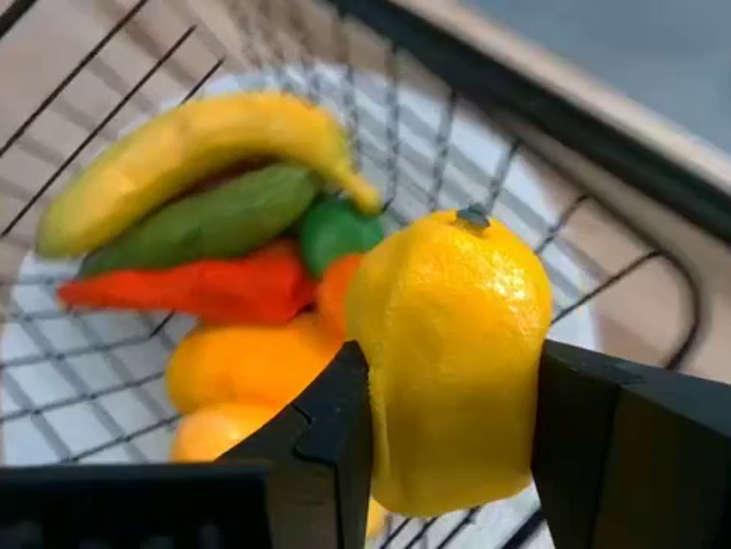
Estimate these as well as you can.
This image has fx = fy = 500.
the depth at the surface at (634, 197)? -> 27.0 centimeters
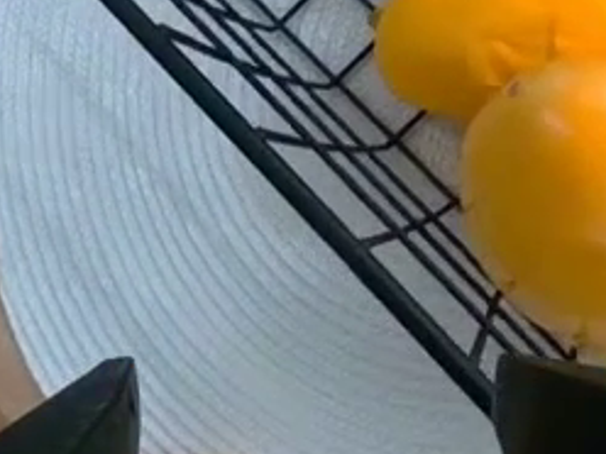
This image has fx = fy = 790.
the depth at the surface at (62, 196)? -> 28.6 centimeters
